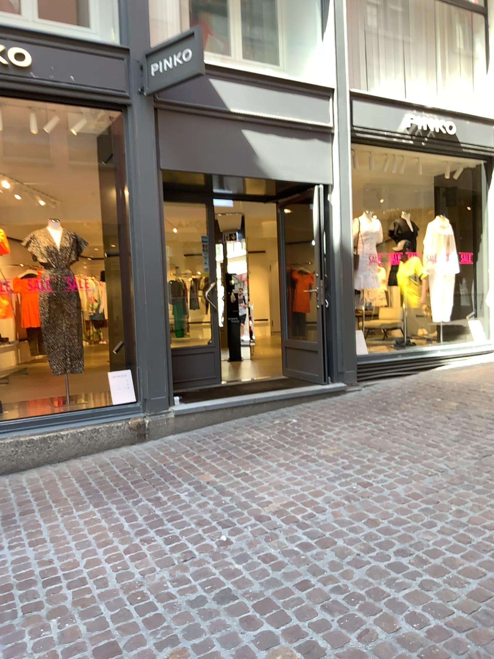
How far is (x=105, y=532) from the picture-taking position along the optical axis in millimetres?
3186

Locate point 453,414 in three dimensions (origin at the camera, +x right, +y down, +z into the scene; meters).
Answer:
(1.77, 0.75, 4.75)

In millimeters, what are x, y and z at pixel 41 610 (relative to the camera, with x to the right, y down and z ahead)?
(-935, 1277, 2494)

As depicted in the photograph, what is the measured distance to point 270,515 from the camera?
321 cm

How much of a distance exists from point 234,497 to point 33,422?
225cm

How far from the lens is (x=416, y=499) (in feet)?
10.5

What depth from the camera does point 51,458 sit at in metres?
4.56

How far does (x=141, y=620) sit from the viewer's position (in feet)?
7.60

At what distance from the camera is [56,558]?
294 cm

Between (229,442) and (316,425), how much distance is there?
82cm

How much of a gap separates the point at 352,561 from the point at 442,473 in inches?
47.7

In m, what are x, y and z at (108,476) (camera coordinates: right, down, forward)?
(-1.05, 1.11, 4.12)

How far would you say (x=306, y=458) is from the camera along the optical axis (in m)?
4.11

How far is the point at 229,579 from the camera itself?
256 centimetres

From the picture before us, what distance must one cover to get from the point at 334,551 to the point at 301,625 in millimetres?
593

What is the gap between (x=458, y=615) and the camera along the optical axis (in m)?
2.15
